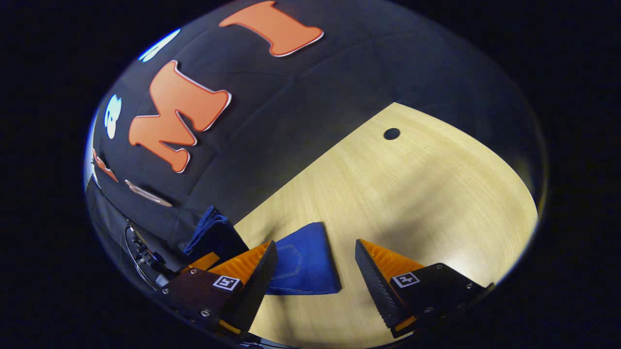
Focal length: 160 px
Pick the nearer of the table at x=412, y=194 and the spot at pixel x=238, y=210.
the table at x=412, y=194
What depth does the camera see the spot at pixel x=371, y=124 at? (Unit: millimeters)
519 mm
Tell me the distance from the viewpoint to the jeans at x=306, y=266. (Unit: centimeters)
30.6 cm
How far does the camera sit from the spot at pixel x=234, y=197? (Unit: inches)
23.8 in
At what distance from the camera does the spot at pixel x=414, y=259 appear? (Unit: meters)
0.212 m
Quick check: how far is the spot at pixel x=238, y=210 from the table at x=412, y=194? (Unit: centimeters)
71.0 cm
